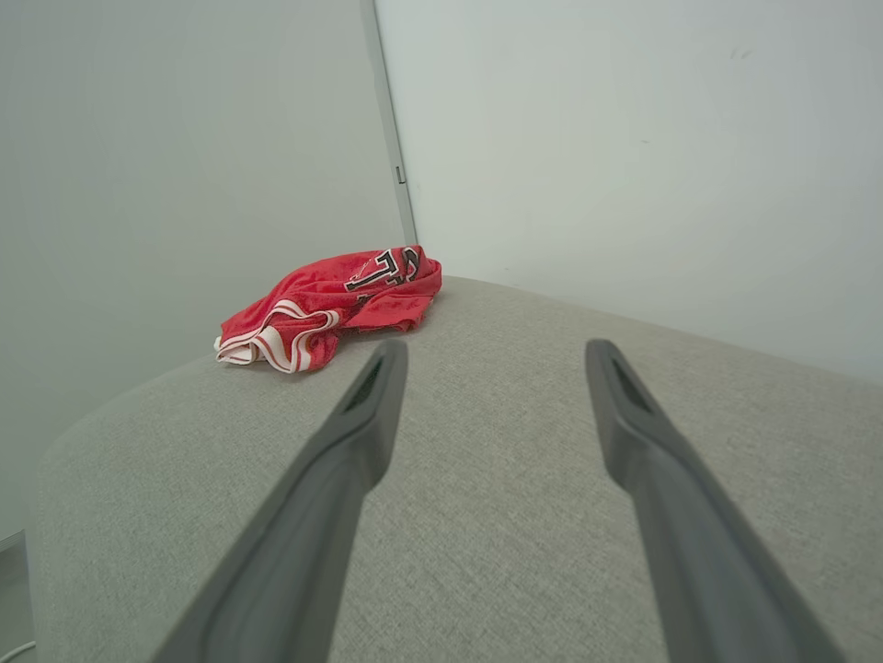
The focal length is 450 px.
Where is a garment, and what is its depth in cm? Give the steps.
Pixel: (363, 291)
Endpoints: (217, 358), (438, 262)
Span in the image = √((438 − 217)² + (358 − 262)²) = 241 px
True span ≈ 25.5 cm
Distance = focal length × true span ÷ span in the image = 450 × 25.5 ÷ 241 = 47.6 cm
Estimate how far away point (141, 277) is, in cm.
68.2
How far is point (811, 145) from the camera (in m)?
0.456
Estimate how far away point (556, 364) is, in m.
0.387
